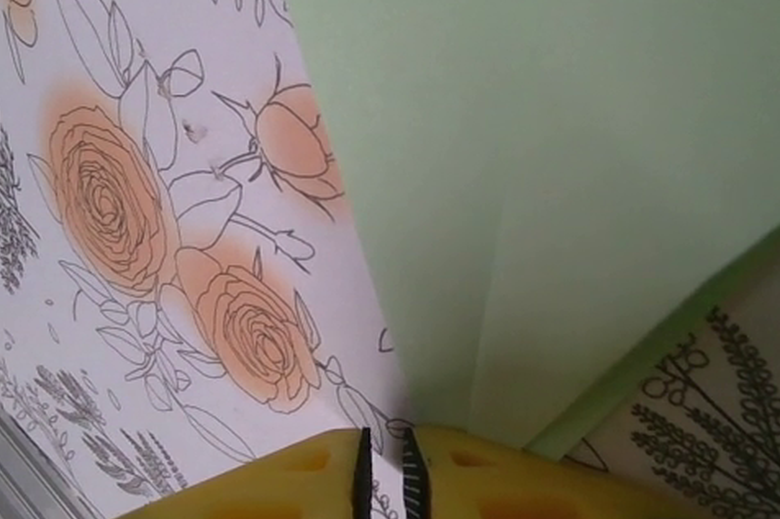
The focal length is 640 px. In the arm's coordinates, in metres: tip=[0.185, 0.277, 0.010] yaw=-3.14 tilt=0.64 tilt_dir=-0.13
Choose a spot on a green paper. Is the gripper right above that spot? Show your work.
Green paper: pixel (600, 45)
Spot straight below the gripper: (401, 448)
Offset right in the picture ≈ 0.023 m
Offset up in the picture ≈ 0.059 m
Picture right, in the arm's axes = (cos(yaw), sin(yaw)) = (cos(-3.14), sin(-3.14)) = (-1.000, -0.002)
Picture up, in the arm's axes = (-sin(yaw), cos(yaw)) = (0.002, -1.000)
Move = offset right × picture right + offset up × picture up = 0.023 × (-1.000, -0.002) + 0.059 × (0.002, -1.000) = (-0.023, -0.059) m
Goal = tip + move = (0.185, 0.277) + (-0.023, -0.059) = (0.162, 0.218) m
Distance to move = √((-0.023)² + (-0.059)²) = 0.063 m
Lined up (within 0.02 m)? 0.063 ≥ 0.02, so no
